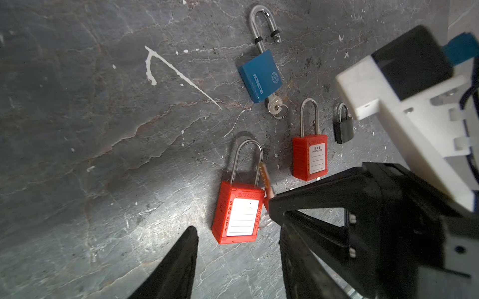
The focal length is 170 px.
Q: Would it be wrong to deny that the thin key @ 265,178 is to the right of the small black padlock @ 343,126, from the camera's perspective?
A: No
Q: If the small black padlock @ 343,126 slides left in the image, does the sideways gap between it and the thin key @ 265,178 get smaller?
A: Yes
